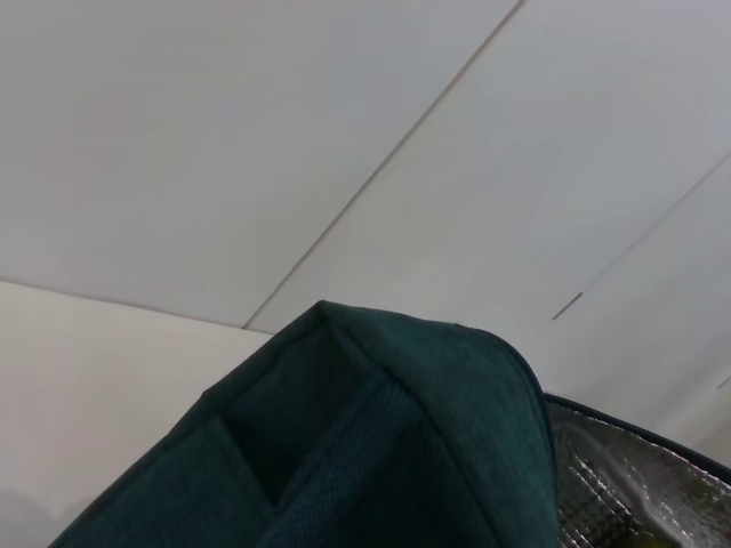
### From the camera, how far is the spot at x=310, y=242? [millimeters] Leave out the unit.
492

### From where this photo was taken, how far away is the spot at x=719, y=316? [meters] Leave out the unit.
1.04

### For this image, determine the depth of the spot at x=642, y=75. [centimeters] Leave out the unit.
53

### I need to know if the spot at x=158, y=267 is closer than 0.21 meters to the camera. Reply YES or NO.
NO

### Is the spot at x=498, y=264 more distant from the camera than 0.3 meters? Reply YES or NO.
YES

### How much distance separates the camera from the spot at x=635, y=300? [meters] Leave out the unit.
0.84

